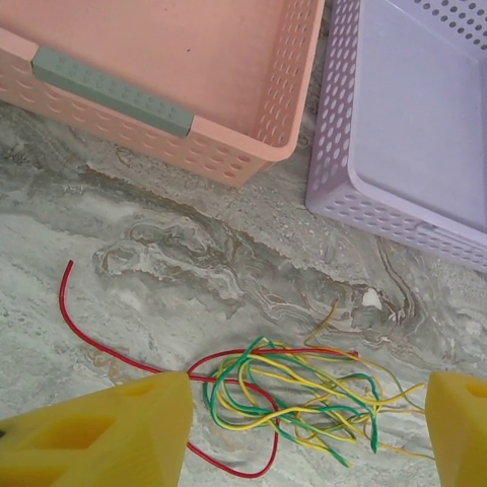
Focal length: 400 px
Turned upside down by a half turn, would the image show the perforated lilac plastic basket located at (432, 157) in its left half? yes
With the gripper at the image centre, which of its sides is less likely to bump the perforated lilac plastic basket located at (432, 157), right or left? left
